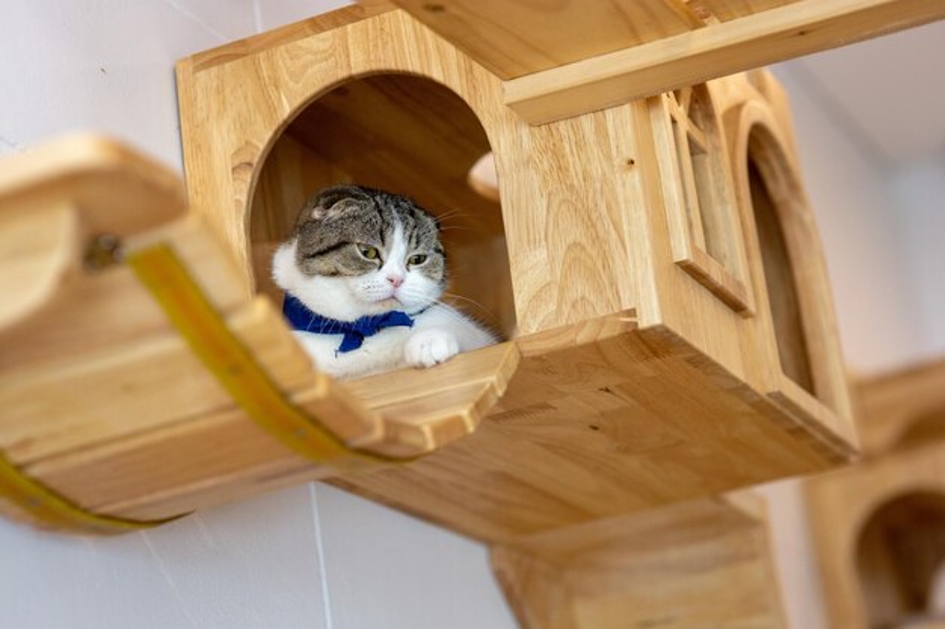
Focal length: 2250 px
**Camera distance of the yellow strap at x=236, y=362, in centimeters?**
137.7 centimeters from the camera.

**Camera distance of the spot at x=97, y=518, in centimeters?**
156.3 centimeters from the camera.

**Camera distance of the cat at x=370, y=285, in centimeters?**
184.4 centimeters from the camera.

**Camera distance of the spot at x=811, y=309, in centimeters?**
218.4 centimeters from the camera.

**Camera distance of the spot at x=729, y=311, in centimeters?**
184.8 centimeters from the camera.

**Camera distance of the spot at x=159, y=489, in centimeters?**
152.5 centimeters from the camera.

